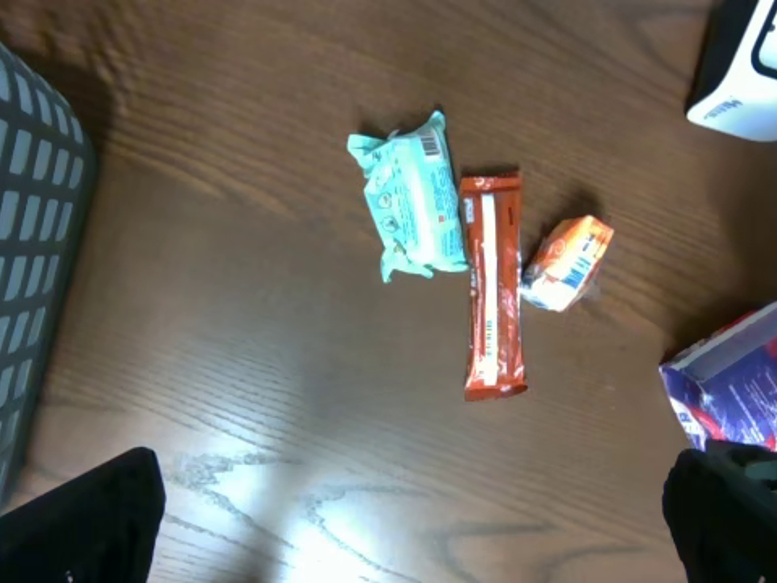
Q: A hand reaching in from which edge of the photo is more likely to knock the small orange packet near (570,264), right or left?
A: right
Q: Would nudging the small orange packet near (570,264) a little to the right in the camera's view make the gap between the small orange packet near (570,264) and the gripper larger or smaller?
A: larger
